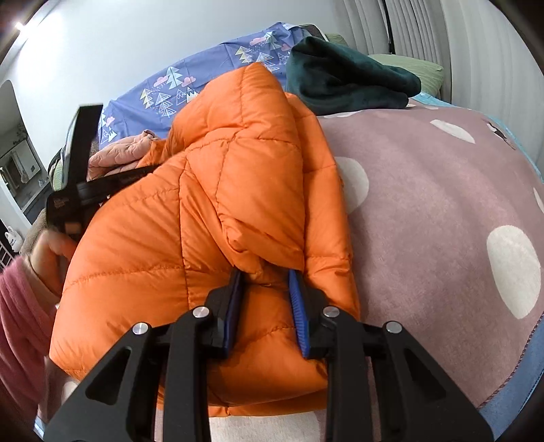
> Which is nearer to the camera, would you say: the spot at pixel (342,343) or the bed located at (442,211)?
spot at pixel (342,343)
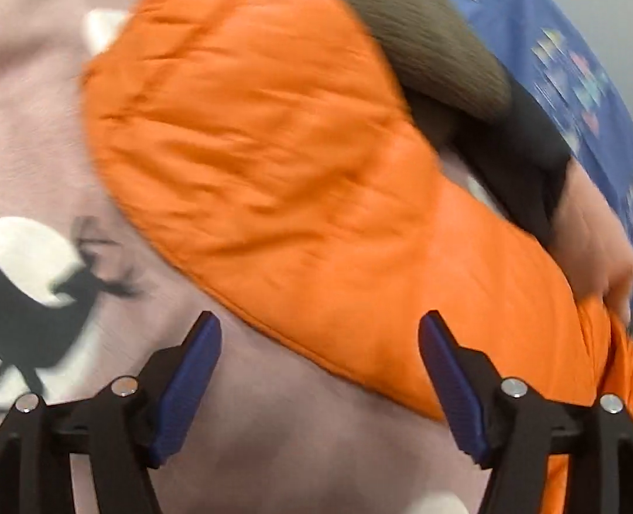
> Which is nearer to the camera, would you say: the spot at pixel (451,158) or the spot at pixel (526,402)?
spot at pixel (526,402)
